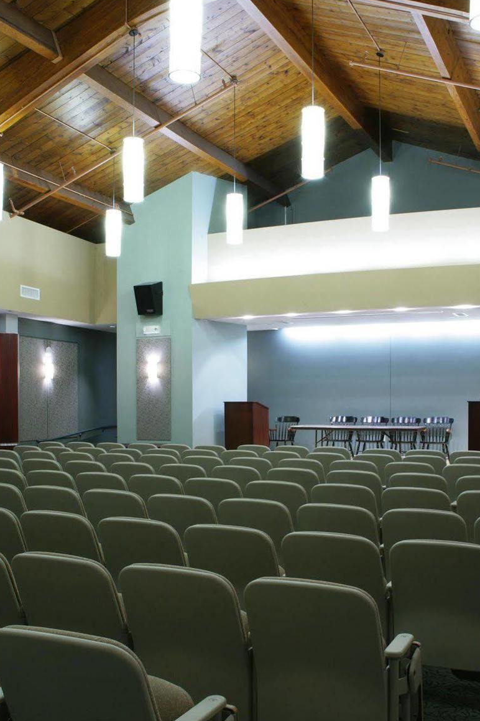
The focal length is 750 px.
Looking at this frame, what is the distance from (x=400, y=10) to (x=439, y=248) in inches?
170

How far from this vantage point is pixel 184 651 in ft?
8.19

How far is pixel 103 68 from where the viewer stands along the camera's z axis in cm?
1045

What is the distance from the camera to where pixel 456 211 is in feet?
39.1

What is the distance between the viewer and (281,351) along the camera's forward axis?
1763cm

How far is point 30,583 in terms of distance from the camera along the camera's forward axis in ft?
8.52

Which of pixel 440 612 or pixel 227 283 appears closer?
pixel 440 612

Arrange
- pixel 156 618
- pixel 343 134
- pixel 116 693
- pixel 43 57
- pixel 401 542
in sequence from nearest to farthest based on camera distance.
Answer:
pixel 116 693 < pixel 156 618 < pixel 401 542 < pixel 43 57 < pixel 343 134

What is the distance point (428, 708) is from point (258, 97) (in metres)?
10.8

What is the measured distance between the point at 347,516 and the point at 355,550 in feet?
3.48

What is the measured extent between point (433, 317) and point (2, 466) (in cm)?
873

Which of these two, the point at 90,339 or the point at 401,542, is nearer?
the point at 401,542

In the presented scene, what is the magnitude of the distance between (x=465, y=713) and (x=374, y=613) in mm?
1236

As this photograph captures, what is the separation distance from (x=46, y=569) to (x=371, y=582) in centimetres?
122

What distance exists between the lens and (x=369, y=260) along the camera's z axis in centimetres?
1255

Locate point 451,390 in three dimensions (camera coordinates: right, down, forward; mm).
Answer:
(4474, 648, 15764)

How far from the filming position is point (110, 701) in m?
1.68

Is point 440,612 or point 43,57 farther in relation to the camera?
point 43,57

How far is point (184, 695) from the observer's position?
193cm

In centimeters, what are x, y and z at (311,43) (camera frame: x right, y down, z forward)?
(96, -425, 1033)

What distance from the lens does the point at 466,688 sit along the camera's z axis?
328 cm

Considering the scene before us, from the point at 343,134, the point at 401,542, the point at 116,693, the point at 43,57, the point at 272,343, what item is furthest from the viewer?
the point at 272,343

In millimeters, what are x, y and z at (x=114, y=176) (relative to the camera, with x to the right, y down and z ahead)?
(-2227, -3259, 13724)
